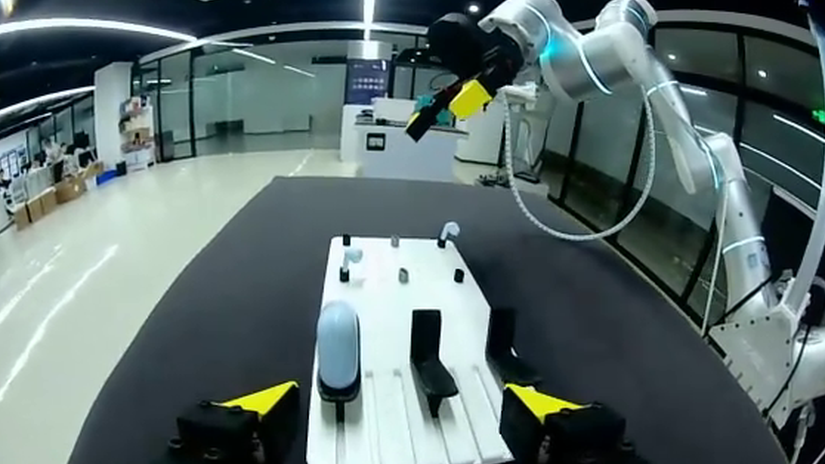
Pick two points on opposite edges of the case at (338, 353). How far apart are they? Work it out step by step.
Physical span ~ 2.4 cm
Endpoints: (317, 353), (360, 353)
Apparent span = 360 - 317 = 43 px
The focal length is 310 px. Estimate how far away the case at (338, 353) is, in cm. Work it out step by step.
Depth = focal length * physical span / apparent span = 310 * 2.4 / 43 = 17.3 cm
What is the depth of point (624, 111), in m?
2.244
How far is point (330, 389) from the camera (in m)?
0.163
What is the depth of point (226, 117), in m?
4.089
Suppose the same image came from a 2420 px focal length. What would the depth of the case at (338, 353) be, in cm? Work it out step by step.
Depth = focal length * physical span / apparent span = 2420 * 2.4 / 43 = 135.1 cm
